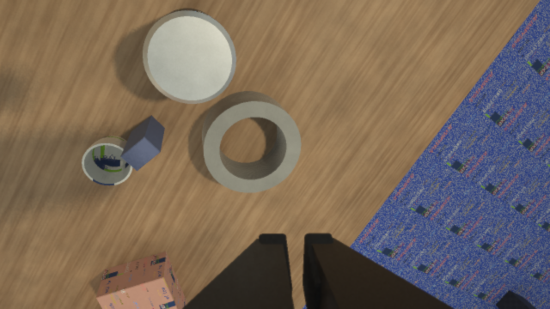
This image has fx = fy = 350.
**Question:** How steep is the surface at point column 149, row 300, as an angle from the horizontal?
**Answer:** 0 deg.

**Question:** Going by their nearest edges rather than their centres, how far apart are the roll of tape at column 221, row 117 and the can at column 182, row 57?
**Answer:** 3.1 centimeters.

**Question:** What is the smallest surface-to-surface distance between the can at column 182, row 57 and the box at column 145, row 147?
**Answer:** 5.3 centimeters.

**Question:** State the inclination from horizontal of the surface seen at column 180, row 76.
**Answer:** 0 deg.

